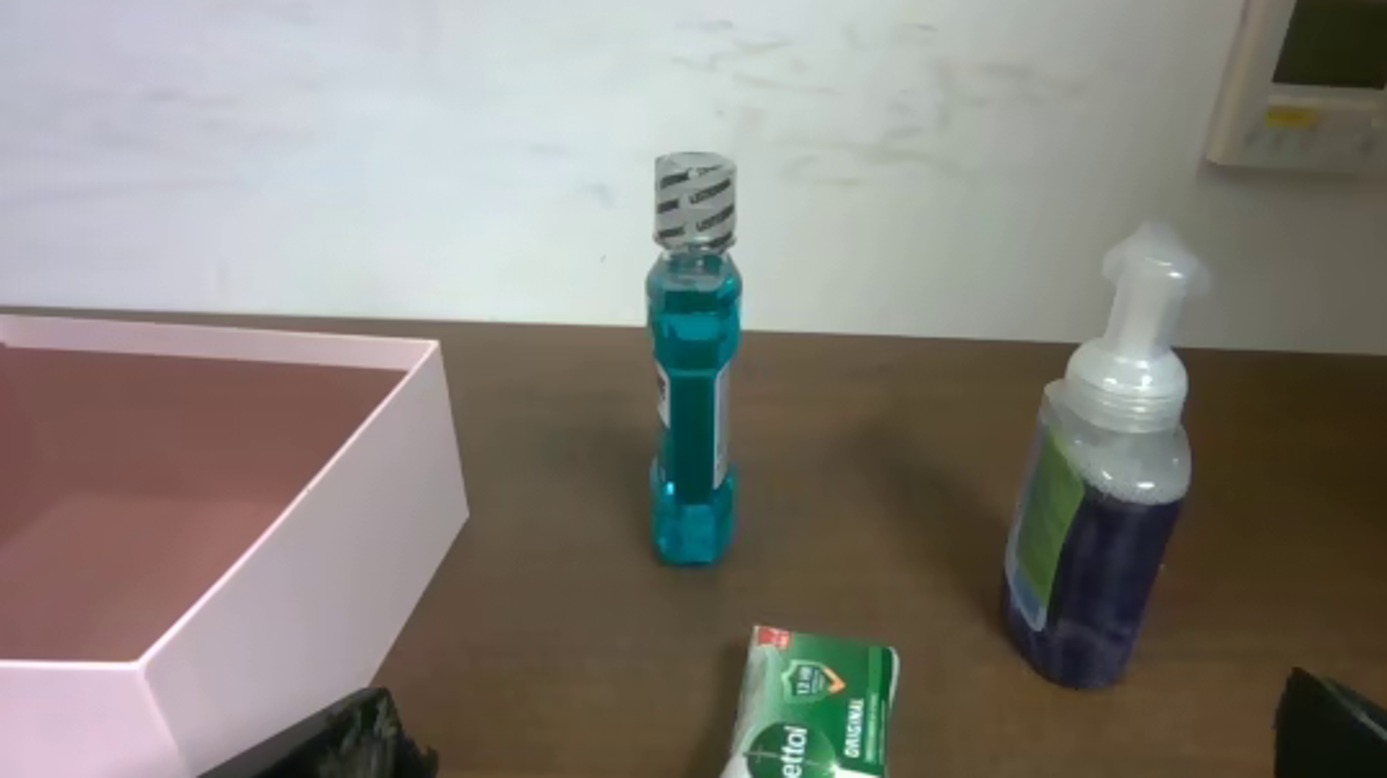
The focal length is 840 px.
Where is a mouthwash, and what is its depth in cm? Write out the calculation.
Position in the image: (687, 390)
Edges: (693, 153), (693, 562)
Apparent size = 562 - 153 = 409 px
Physical size ≈ 17.8 cm
Distance from the camera = focal length · physical size / apparent size = 840 · 17.8 / 409 = 36.6 cm
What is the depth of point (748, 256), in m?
0.603
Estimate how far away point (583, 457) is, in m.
0.461
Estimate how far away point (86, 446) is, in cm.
38.4
